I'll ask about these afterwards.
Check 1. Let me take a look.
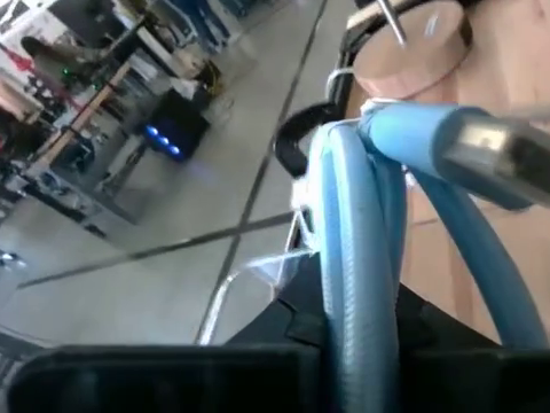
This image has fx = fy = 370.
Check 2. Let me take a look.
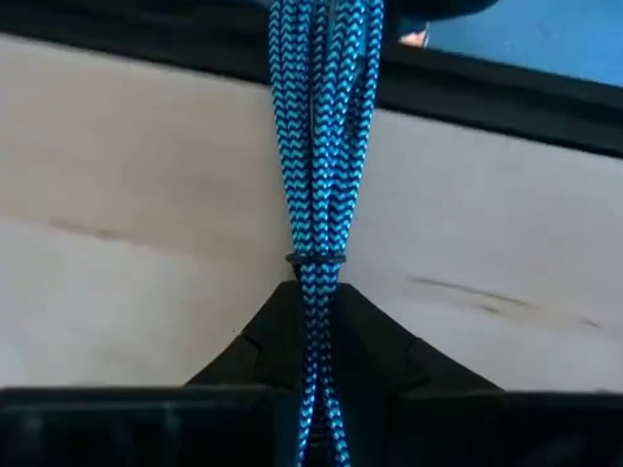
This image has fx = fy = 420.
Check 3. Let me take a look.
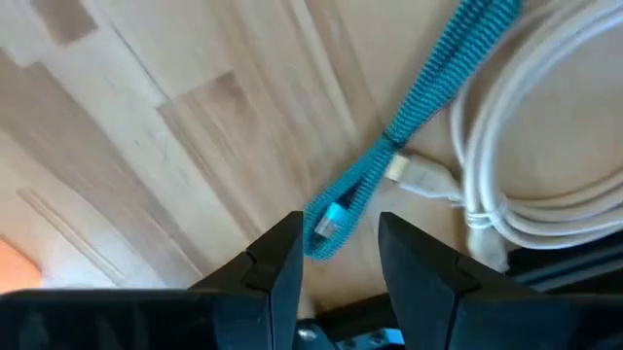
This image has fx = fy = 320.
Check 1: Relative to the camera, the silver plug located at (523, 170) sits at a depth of 58 mm.
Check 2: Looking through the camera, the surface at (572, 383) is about 95 mm away.
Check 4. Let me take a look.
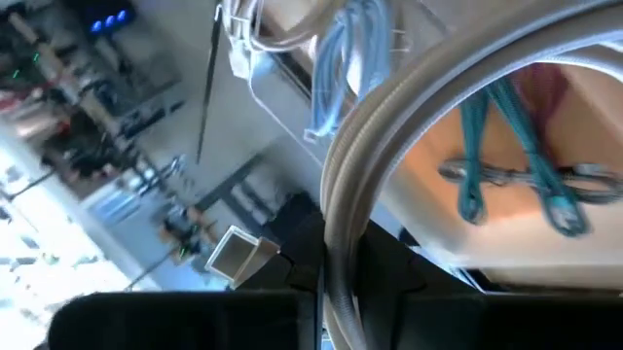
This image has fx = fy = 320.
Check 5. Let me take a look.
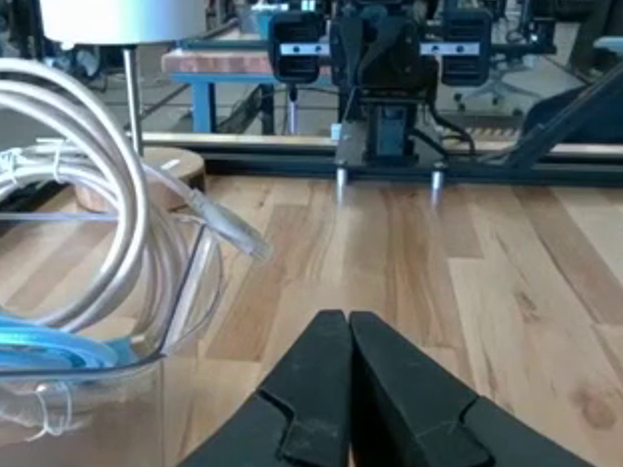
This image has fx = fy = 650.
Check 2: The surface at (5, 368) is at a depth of 78 mm.
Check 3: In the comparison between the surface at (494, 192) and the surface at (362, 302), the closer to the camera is the surface at (494, 192).
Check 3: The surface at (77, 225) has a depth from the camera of 180 mm.
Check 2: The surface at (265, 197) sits 90 mm from the camera.
